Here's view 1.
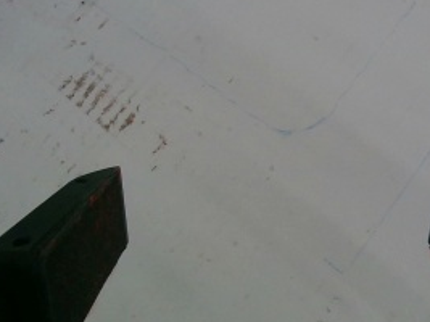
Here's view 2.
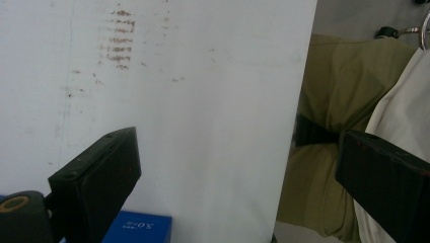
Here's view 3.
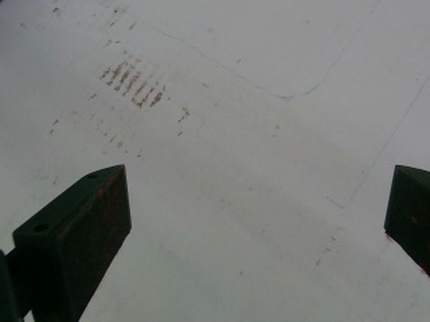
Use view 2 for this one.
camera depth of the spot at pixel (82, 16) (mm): 269
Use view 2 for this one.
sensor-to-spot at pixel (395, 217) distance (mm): 67
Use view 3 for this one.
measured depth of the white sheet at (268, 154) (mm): 251
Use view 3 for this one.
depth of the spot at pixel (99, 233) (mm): 78
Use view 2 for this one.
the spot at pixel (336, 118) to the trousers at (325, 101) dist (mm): 39
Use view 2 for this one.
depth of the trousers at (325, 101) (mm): 419
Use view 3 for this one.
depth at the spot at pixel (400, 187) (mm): 87
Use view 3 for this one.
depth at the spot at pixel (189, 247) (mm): 241
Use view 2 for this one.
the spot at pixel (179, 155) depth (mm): 285
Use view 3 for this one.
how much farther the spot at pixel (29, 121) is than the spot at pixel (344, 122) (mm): 66
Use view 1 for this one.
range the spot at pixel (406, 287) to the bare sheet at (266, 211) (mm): 104
